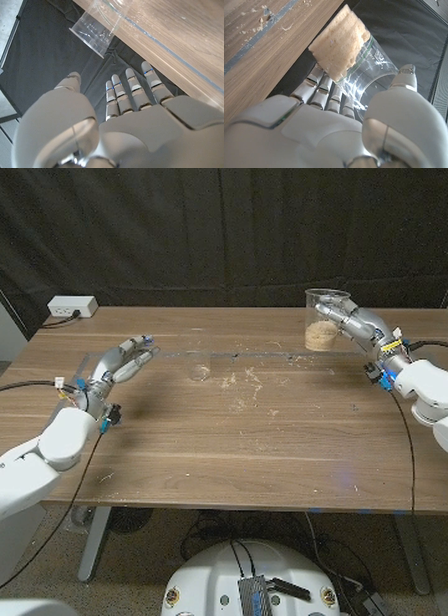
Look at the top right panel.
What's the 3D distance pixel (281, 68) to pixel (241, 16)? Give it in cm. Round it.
26
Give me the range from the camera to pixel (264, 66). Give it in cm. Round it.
35
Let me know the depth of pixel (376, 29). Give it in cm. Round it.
69
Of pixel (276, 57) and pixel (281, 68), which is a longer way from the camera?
pixel (281, 68)
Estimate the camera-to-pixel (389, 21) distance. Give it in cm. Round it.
73
